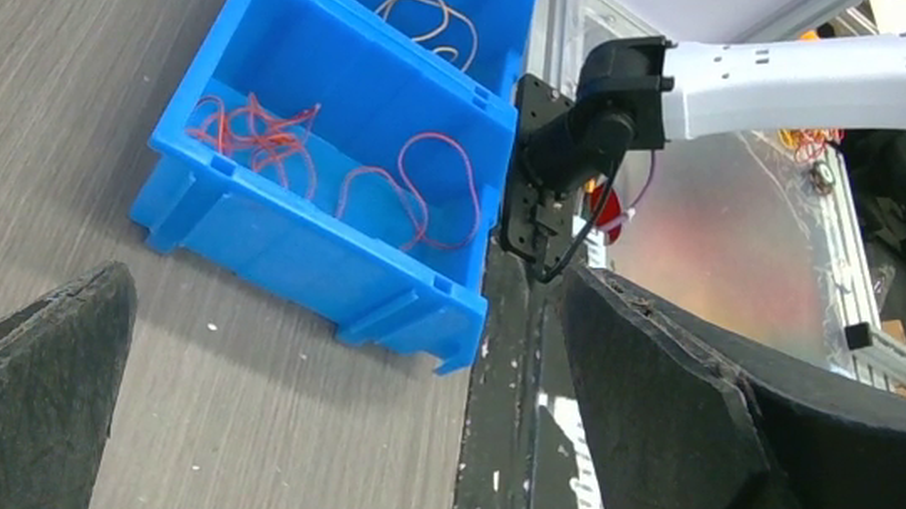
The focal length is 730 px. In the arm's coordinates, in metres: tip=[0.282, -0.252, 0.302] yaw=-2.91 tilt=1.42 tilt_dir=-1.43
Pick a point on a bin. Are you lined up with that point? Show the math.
Bin: at (332, 238)
Going straight down, the gripper lands at: (87, 473)
Error right in the image: about 0.084 m
Error up in the image: about 0.109 m
Image right, in the arm's axes = (cos(yaw), sin(yaw)) = (cos(-2.91), sin(-2.91)) = (-0.973, -0.230)
Image up, in the arm's axes = (-sin(yaw), cos(yaw)) = (0.230, -0.973)
Move = error right * image right + error up * image up = 0.084 * (-0.973, -0.230) + 0.109 * (0.230, -0.973) = (-0.057, -0.125) m
Target = tip + move = (0.282, -0.252) + (-0.057, -0.125) = (0.225, -0.377) m
Distance to move = sqrt((-0.057)^2 + (-0.125)^2) = 0.137 m
Lined up (within 0.02 m)? 0.137 >= 0.02, so no
